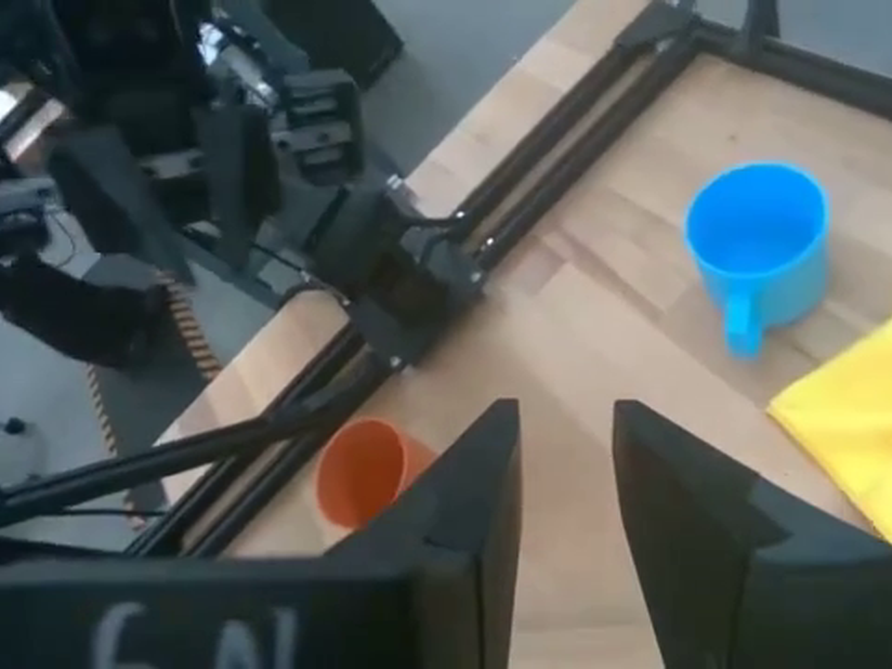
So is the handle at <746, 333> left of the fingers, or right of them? right
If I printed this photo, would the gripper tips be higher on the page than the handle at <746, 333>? no
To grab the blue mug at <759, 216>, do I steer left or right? right
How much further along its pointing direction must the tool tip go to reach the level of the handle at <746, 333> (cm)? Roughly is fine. about 26 centimeters
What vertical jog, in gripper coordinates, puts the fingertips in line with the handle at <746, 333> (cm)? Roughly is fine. down 8 centimeters
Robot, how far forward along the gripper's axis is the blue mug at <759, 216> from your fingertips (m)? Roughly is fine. about 0.34 meters
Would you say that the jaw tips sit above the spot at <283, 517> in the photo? yes
